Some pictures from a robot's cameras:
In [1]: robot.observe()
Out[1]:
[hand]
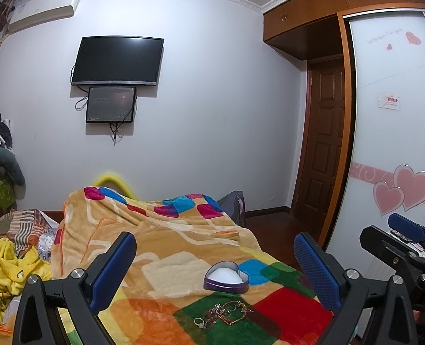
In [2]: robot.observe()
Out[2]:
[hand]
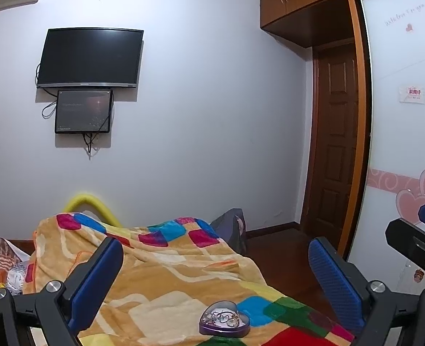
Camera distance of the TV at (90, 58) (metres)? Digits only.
1.19
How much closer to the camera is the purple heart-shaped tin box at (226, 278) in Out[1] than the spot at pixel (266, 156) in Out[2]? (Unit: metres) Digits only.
1.65
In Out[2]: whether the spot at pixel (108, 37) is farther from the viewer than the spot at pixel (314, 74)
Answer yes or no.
no
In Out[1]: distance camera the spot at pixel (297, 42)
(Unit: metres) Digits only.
1.49
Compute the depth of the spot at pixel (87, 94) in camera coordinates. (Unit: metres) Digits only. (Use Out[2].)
1.23
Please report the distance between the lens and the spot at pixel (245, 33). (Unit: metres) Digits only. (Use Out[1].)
1.59
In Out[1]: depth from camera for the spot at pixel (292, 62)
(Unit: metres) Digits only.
1.91
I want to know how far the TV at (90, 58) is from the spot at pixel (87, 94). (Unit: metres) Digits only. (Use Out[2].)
0.26
